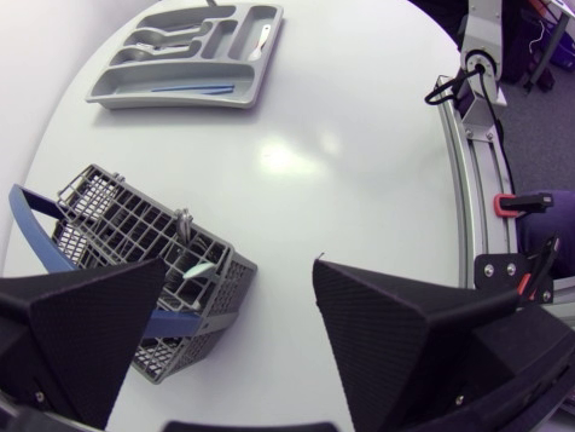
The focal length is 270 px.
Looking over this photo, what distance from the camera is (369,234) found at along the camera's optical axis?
0.330 metres

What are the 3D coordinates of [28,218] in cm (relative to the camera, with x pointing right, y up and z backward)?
(-19.5, -0.7, -13.9)

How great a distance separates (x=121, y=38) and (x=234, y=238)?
686 millimetres

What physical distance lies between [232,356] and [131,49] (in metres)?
0.607

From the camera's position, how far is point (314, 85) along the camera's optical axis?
40.4cm

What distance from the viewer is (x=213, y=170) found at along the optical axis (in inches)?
14.90

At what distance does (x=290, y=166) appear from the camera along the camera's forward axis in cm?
36.7

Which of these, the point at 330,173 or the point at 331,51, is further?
the point at 331,51

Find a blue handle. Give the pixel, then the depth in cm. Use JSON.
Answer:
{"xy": [28, 216], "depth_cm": 14.0}

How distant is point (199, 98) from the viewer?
37.0cm

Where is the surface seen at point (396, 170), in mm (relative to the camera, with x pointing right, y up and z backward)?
(150, 59, -349)

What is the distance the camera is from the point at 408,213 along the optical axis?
331 mm

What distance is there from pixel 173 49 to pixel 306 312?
0.538 meters

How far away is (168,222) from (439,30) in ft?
2.066

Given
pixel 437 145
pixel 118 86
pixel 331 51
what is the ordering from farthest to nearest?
pixel 118 86 → pixel 331 51 → pixel 437 145

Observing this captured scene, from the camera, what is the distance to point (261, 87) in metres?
0.415

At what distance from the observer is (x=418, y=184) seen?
13.42 inches

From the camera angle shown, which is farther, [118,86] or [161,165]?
[118,86]
